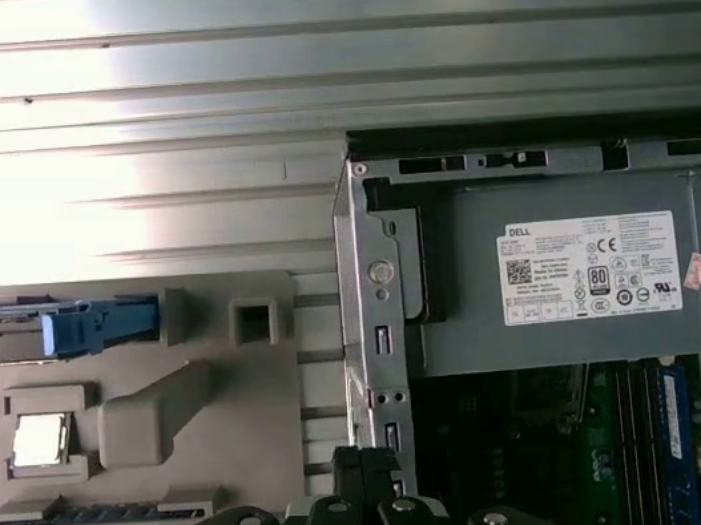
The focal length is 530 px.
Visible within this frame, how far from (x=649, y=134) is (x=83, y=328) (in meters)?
0.252

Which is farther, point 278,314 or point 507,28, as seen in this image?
point 507,28

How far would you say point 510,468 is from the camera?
0.359 m

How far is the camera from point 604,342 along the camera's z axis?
0.226 m

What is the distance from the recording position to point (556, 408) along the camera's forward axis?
0.358 metres

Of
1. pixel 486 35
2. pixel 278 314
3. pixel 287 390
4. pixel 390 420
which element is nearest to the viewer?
pixel 390 420

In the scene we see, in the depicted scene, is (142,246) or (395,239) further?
(142,246)

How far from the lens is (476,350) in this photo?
8.75 inches

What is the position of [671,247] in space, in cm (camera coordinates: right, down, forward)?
(13.7, -0.6, 23.0)

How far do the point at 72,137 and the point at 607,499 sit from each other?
0.455 m

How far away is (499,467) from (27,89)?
428 millimetres

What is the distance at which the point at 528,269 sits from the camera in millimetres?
225

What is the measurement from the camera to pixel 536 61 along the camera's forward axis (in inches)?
15.65

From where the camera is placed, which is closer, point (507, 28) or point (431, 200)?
point (431, 200)

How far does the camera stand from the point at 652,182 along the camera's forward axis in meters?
0.231

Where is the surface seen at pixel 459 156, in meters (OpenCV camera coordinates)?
(0.044, -0.043, 0.216)

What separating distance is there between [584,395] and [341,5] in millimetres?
325

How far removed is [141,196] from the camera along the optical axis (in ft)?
1.224

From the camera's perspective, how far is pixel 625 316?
22.7cm

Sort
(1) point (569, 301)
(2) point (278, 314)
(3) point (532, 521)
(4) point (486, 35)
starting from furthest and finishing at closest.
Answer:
(4) point (486, 35) > (2) point (278, 314) > (1) point (569, 301) > (3) point (532, 521)

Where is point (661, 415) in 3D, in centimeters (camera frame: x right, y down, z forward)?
(20.9, 10.3, 36.0)

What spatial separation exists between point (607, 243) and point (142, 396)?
0.213m

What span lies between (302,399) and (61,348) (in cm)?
19.5
